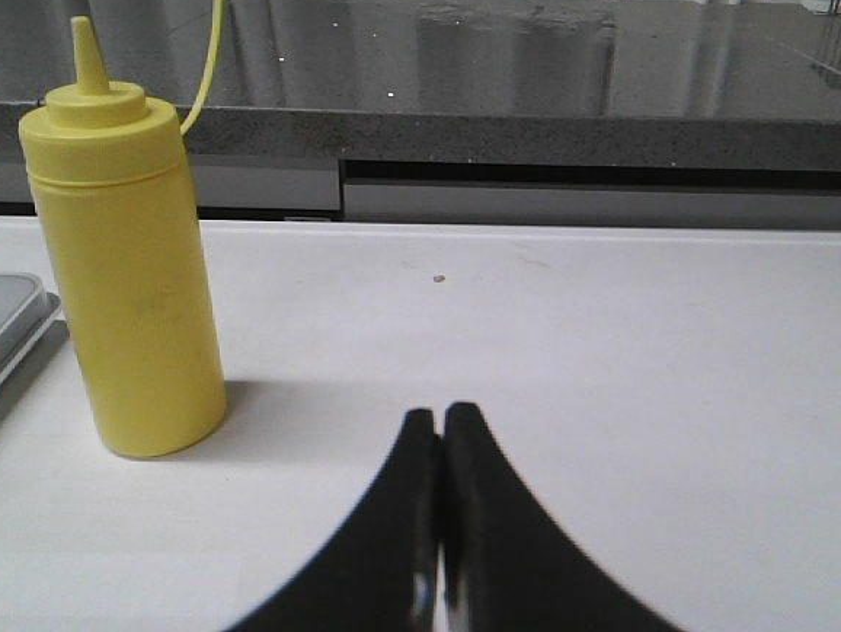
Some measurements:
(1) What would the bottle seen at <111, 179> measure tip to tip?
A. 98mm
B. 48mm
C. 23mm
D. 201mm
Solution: D
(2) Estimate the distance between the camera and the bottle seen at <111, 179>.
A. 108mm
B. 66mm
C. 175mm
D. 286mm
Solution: D
